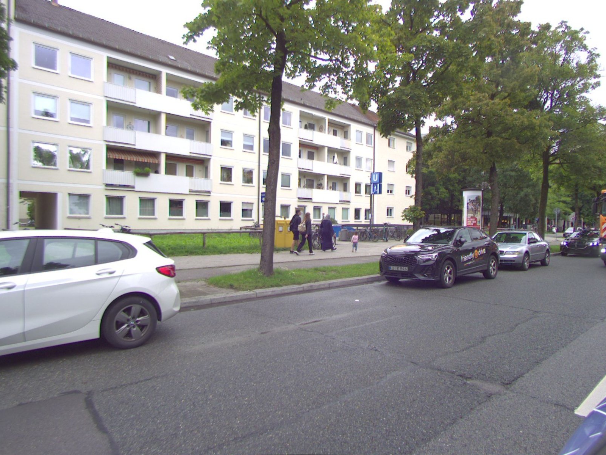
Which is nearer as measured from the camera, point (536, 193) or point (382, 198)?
point (382, 198)

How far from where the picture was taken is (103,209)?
25.7 metres

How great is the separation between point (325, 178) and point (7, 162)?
1054 inches

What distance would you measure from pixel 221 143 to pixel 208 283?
24.9 meters

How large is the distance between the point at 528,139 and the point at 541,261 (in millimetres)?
6426

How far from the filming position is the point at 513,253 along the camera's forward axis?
13.2 metres

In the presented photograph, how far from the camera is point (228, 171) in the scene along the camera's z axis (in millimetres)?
32426

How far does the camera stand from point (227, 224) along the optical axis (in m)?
32.2

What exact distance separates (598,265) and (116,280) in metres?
16.9

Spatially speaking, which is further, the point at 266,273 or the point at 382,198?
the point at 382,198

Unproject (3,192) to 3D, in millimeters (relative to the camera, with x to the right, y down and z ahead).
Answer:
(-17598, -1970, 22093)

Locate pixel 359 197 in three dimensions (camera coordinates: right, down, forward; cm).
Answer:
(659, -337, 4390)

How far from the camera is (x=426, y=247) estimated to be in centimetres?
953

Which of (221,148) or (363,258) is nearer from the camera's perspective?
(363,258)

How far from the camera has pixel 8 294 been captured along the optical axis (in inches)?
153

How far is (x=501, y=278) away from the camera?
11.0 m

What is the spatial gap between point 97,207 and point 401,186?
36439 mm

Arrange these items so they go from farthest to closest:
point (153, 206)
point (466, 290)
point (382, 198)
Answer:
point (382, 198)
point (153, 206)
point (466, 290)

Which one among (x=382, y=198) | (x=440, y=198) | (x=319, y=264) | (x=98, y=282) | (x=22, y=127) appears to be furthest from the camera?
(x=440, y=198)

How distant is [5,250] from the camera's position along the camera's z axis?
3967mm

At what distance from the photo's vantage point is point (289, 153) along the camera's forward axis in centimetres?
3730

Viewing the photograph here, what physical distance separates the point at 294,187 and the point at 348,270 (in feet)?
86.2

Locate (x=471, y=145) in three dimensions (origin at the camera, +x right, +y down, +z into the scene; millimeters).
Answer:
(7618, -3585, 16930)
